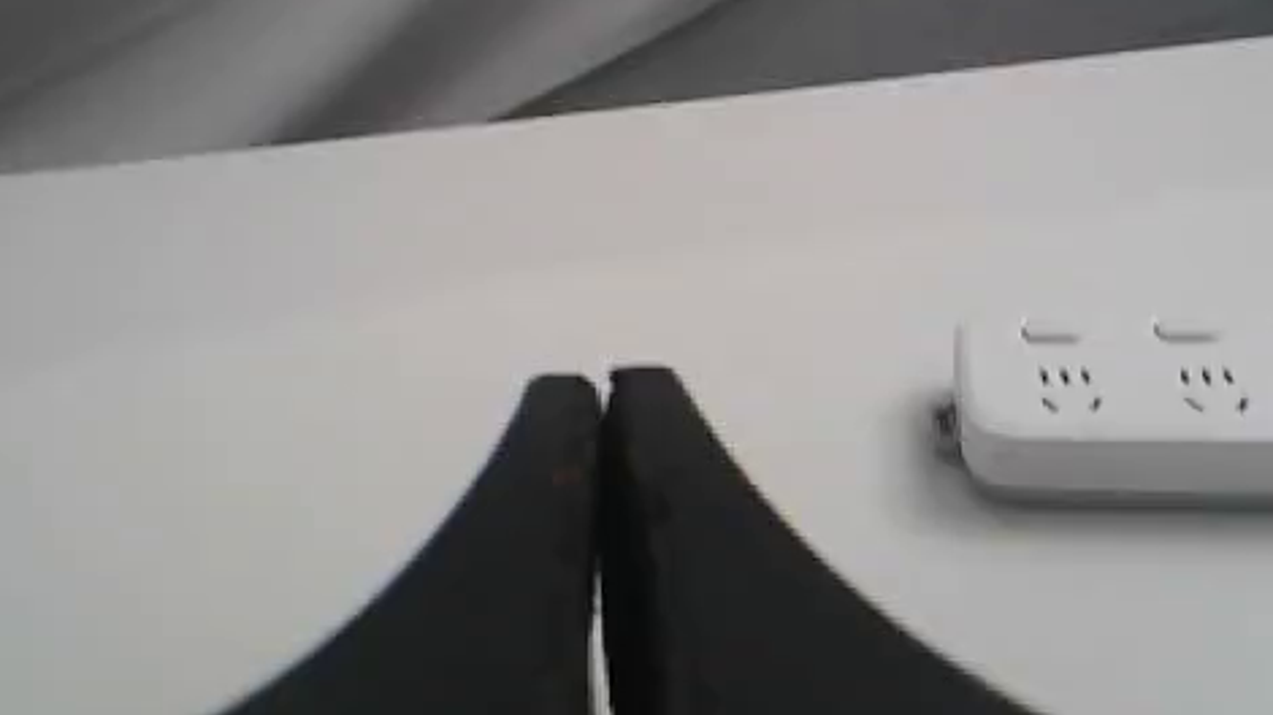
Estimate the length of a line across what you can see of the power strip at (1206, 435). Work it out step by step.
Real span: about 5.7 cm
Endpoints: (1206, 329), (1206, 502)
Span in the image = 502 - 329 = 173 px
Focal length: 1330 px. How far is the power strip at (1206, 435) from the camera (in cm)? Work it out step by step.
Distance from the camera = focal length * real span / span in the image = 1330 * 5.7 / 173 = 43.8 cm
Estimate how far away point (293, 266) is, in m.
0.632
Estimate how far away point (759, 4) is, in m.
1.037
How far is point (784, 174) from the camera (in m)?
0.649
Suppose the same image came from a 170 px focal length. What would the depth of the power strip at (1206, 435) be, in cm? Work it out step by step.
Distance from the camera = focal length * real span / span in the image = 170 * 5.7 / 173 = 5.6 cm
